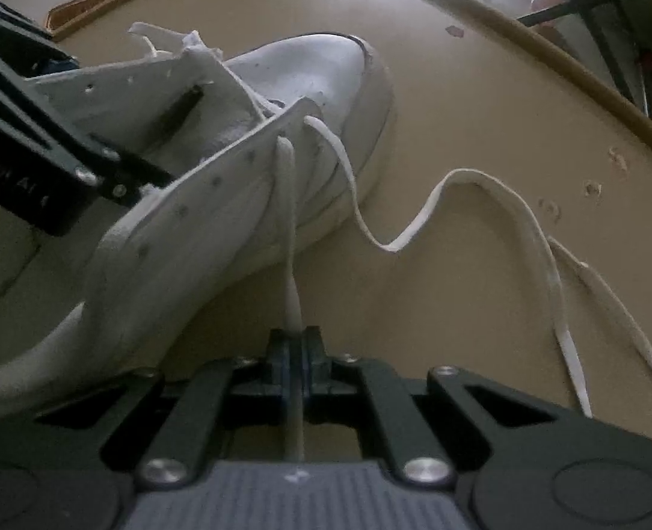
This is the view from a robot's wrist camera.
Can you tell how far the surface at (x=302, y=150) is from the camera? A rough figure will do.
Around 14cm
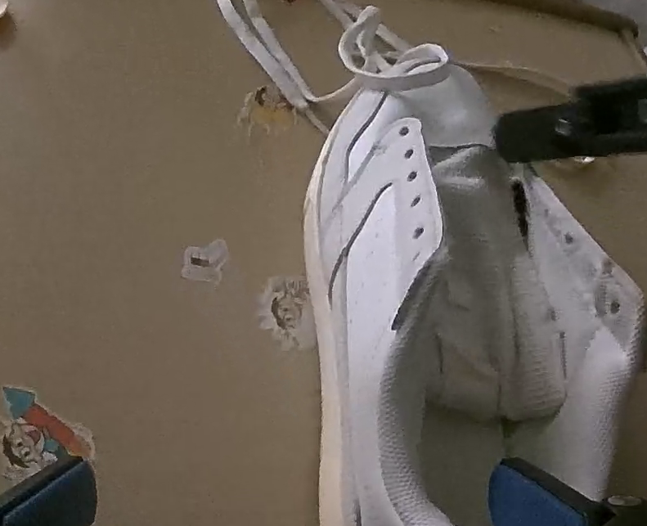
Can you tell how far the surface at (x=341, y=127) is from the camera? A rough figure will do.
Around 26cm
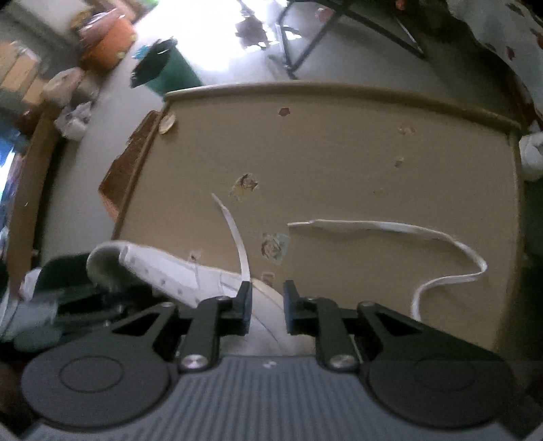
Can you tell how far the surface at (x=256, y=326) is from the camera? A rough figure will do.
Around 17cm
